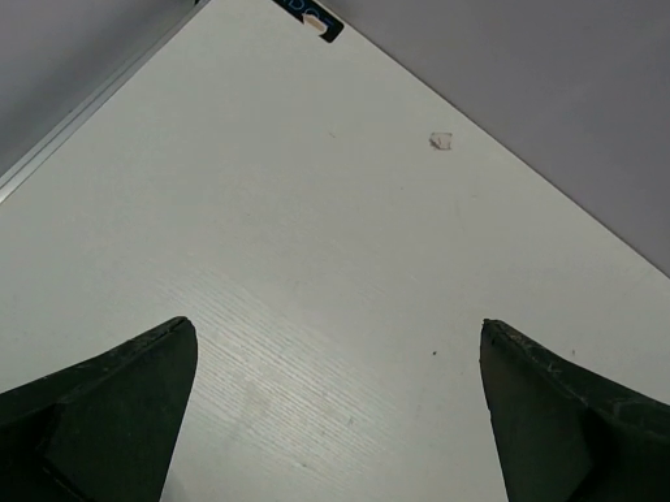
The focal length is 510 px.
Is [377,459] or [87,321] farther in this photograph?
[377,459]

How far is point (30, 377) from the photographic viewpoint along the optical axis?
0.361 m

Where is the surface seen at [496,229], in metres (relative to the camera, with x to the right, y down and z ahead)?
(0.171, -0.023, 0.537)

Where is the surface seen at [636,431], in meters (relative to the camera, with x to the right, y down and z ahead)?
(0.041, 0.024, 0.066)

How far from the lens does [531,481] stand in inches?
4.02

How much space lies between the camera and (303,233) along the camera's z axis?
464 millimetres

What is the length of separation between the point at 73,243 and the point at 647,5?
1.597 feet

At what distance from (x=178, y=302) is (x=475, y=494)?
305mm

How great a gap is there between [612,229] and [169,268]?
19.47 inches

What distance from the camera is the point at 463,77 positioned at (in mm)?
536

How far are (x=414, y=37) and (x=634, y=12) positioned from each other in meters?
0.202

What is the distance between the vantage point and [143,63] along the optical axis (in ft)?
1.530

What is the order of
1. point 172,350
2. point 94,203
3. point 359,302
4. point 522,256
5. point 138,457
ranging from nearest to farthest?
1. point 138,457
2. point 172,350
3. point 94,203
4. point 359,302
5. point 522,256

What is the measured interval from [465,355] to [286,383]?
6.86 inches

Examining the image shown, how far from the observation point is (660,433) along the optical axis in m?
0.064

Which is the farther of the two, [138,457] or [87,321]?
[87,321]

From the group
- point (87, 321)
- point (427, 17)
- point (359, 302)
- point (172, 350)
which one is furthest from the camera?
point (427, 17)

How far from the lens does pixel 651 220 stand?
21.75 inches

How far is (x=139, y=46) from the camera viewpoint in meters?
0.481

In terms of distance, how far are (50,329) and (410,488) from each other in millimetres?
310

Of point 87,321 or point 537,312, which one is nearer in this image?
point 87,321

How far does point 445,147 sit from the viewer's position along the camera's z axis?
54.9 centimetres

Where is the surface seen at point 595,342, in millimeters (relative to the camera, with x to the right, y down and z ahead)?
(281, 99, 534)
